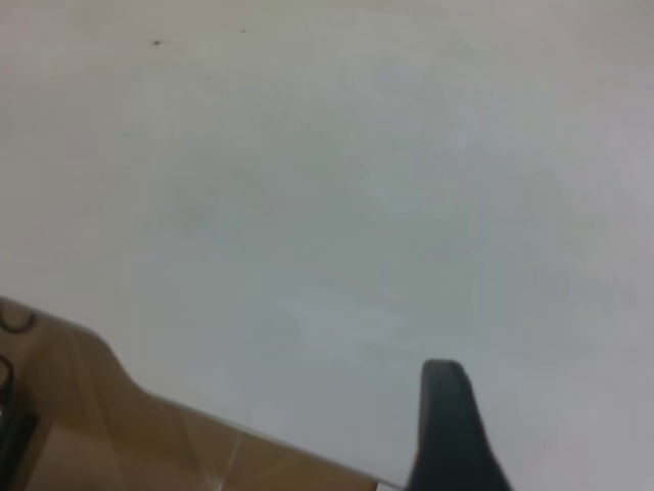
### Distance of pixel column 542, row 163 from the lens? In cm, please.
I'd say 49.5 cm.

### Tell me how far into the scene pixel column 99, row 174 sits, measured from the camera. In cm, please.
It's roughly 47.5 cm from the lens.

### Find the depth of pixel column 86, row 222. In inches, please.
18.0 in or so.

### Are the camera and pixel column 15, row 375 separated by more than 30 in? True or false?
true

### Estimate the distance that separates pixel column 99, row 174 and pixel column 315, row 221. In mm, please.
Roughly 168 mm.

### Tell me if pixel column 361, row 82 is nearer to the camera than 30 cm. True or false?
false

